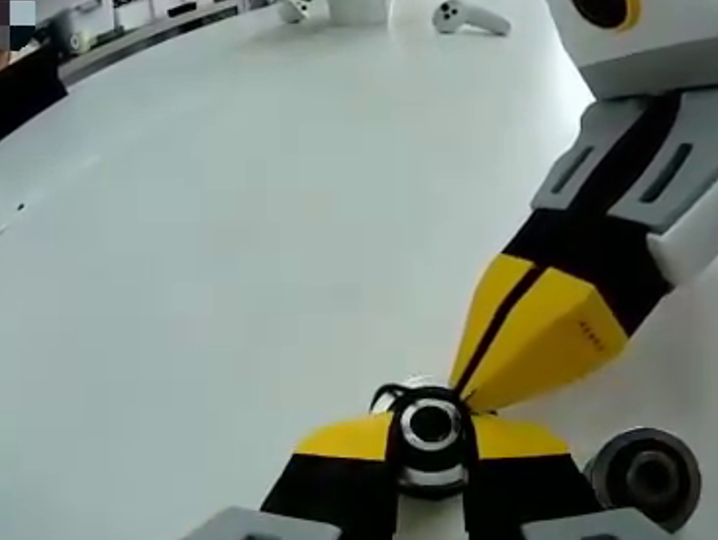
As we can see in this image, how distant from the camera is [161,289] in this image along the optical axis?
0.723 ft

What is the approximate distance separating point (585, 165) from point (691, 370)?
10.8 cm

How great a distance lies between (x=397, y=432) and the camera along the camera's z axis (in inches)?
4.82

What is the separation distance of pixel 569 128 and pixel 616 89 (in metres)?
0.21

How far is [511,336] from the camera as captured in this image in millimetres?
111

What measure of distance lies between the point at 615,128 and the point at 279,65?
0.51 meters

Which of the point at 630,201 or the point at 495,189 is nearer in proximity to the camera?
the point at 630,201

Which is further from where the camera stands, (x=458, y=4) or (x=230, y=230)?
(x=458, y=4)

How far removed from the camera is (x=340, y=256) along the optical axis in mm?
223

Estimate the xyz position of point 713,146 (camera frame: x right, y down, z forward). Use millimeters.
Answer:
(94, -32, 78)

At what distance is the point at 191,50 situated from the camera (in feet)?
2.42

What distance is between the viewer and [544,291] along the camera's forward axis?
0.11 meters

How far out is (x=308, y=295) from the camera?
0.20 meters

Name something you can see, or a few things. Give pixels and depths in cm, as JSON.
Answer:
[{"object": "held wheel", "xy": [428, 434], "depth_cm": 13.0}]

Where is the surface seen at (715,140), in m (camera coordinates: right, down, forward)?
(0.096, -0.034, 0.078)

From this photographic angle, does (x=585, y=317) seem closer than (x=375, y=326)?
Yes

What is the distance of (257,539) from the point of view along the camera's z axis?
0.196 ft

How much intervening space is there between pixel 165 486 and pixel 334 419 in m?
0.08
